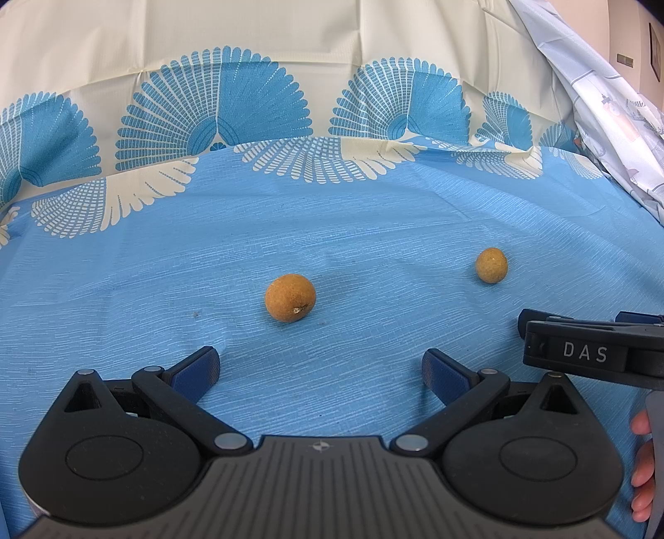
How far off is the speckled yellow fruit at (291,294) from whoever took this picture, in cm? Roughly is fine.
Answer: 16 cm
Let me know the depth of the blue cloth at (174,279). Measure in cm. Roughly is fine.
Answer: 19 cm
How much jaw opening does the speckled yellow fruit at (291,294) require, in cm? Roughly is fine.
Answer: 3 cm
